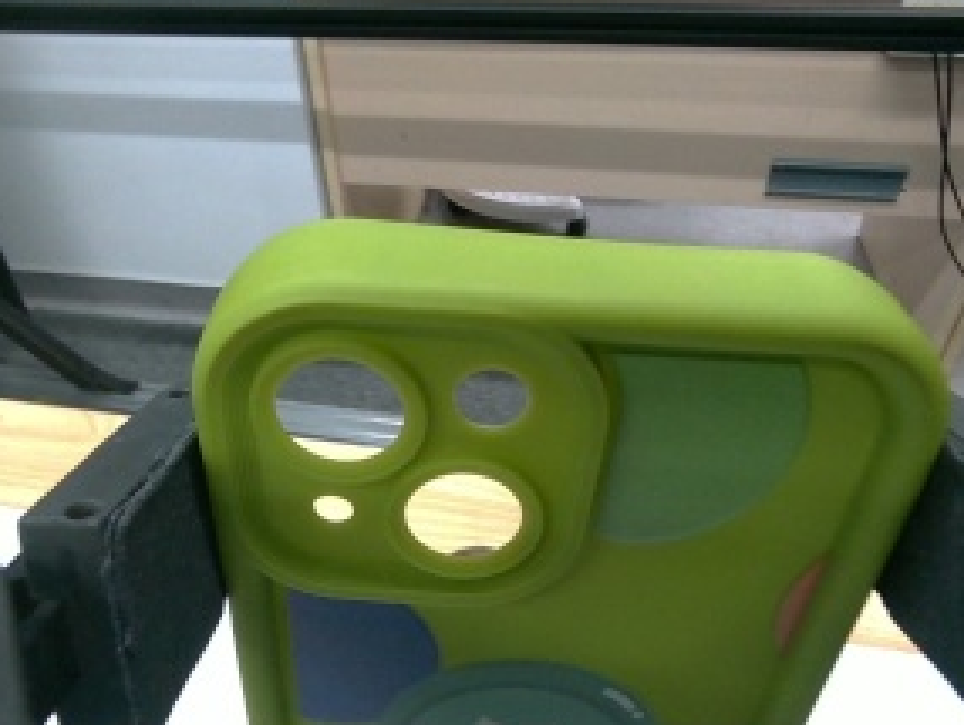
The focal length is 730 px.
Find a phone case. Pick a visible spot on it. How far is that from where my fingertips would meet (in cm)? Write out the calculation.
Where the fingertips would meet: at (534, 402), depth ≈ 11.2 cm
Phone case: at (554, 585), depth ≈ 8.4 cm
Forward = object depth - fingertip depth = 8.4 - 11.2 = -2.8 cm
Right of the fingertips ≈ 0.0 cm
Down from the fingertips ≈ 1.9 cm
Total distance = sqrt(forward^2 + right^2 + down^2) = sqrt((-2.8)^2 + 0.0^2 + 1.9^2) = 3.4 cm
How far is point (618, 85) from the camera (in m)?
1.21
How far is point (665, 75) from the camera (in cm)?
118.1
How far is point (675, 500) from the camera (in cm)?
7.8
